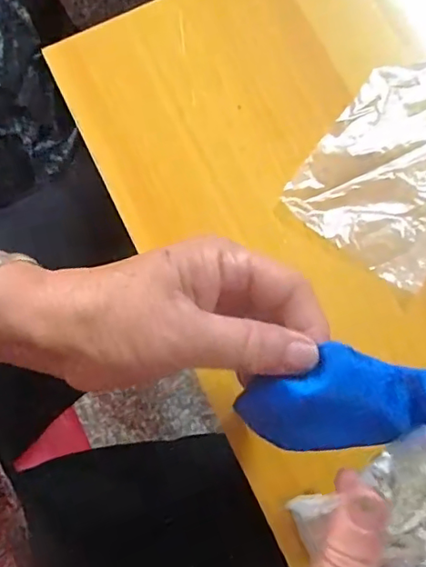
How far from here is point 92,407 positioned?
822 millimetres

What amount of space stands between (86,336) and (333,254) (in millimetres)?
170

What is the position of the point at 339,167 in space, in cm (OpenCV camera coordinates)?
(7.8, -7.2, 34.2)

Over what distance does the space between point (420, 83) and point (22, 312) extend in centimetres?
28.0

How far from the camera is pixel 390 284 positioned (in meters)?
0.324

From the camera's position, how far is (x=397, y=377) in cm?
23.0

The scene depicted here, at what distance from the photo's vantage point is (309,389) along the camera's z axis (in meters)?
0.230

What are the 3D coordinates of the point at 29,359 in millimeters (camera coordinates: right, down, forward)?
(-82, 34, 252)

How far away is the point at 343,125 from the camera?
34.5 cm

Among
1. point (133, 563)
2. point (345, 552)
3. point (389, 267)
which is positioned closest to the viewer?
point (345, 552)

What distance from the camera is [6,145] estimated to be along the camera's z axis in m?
0.623

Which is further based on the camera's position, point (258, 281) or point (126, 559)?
point (126, 559)

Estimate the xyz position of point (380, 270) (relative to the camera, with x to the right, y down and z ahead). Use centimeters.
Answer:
(10.0, -0.8, 32.7)

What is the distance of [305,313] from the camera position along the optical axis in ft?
0.792

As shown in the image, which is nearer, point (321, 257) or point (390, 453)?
point (390, 453)

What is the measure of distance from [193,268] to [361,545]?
12.6 centimetres

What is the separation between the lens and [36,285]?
0.785 feet

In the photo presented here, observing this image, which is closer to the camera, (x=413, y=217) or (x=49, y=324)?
(x=49, y=324)

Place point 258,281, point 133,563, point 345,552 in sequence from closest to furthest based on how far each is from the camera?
1. point 345,552
2. point 258,281
3. point 133,563

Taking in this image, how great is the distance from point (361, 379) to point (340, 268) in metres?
0.115

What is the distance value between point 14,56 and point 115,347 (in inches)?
21.88

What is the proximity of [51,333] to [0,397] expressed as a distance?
9.56 inches

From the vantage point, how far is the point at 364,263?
1.083 ft
